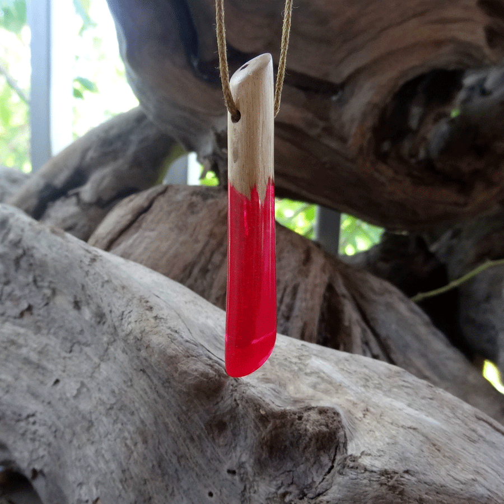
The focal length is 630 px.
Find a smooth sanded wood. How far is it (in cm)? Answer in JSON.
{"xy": [252, 127], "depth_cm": 12.5}
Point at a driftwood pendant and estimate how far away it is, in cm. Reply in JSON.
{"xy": [252, 220], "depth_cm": 12.6}
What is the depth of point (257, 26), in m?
0.17
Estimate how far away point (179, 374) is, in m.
0.13
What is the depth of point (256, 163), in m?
0.13
